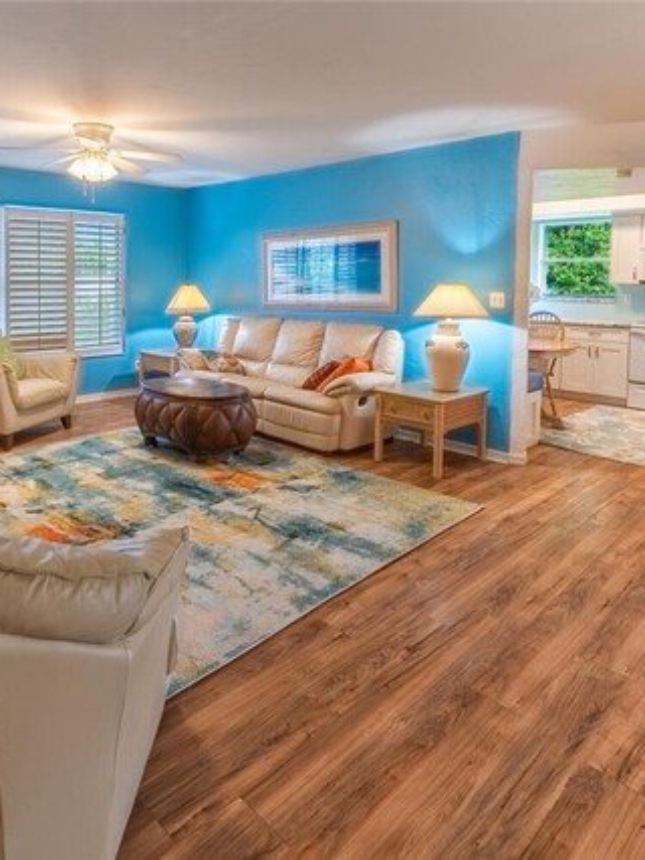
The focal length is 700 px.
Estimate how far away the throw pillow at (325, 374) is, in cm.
566.4
